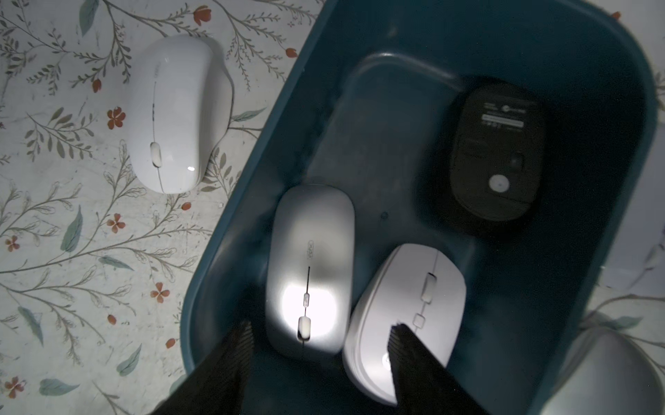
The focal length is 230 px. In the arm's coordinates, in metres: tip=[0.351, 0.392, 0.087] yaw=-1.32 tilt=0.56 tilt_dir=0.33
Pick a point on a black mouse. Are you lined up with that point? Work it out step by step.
Black mouse: at (498, 151)
Going straight down, the gripper lands at: (329, 299)
Offset right in the picture: about 0.101 m
Offset up in the picture: about 0.086 m
Picture right, in the arm's axes = (cos(yaw), sin(yaw)) = (cos(-1.32), sin(-1.32)) = (0.248, -0.969)
Picture up, in the arm's axes = (-sin(yaw), cos(yaw)) = (0.969, 0.248)
Move = offset right * picture right + offset up * picture up = 0.101 * (0.248, -0.969) + 0.086 * (0.969, 0.248) = (0.108, -0.077) m
Target = tip + move = (0.351, 0.392) + (0.108, -0.077) = (0.459, 0.315) m
Length of the move = sqrt(0.108^2 + (-0.077)^2) = 0.133 m
Lined up (within 0.02 m)? 0.133 >= 0.02, so no
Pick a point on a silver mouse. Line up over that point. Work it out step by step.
Silver mouse: at (310, 265)
Going straight down, the gripper lands at: (329, 299)
Offset right in the picture: about -0.012 m
Offset up in the picture: about 0.019 m
Picture right, in the arm's axes = (cos(yaw), sin(yaw)) = (cos(-1.32), sin(-1.32)) = (0.248, -0.969)
Picture up, in the arm's axes = (-sin(yaw), cos(yaw)) = (0.969, 0.248)
Move = offset right * picture right + offset up * picture up = -0.012 * (0.248, -0.969) + 0.019 * (0.969, 0.248) = (0.015, 0.016) m
Target = tip + move = (0.351, 0.392) + (0.015, 0.016) = (0.366, 0.408) m
Length of the move = sqrt(0.015^2 + 0.016^2) = 0.022 m
Lined up already (within 0.02 m)? 0.022 >= 0.02, so no
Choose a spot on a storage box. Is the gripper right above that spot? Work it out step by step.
Storage box: at (593, 53)
Going straight down, the gripper lands at: (329, 299)
Offset right in the picture: about 0.133 m
Offset up in the picture: about 0.124 m
Picture right, in the arm's axes = (cos(yaw), sin(yaw)) = (cos(-1.32), sin(-1.32)) = (0.248, -0.969)
Picture up, in the arm's axes = (-sin(yaw), cos(yaw)) = (0.969, 0.248)
Move = offset right * picture right + offset up * picture up = 0.133 * (0.248, -0.969) + 0.124 * (0.969, 0.248) = (0.153, -0.098) m
Target = tip + move = (0.351, 0.392) + (0.153, -0.098) = (0.504, 0.294) m
Length of the move = sqrt(0.153^2 + (-0.098)^2) = 0.182 m
Lined up (within 0.02 m)? 0.182 >= 0.02, so no
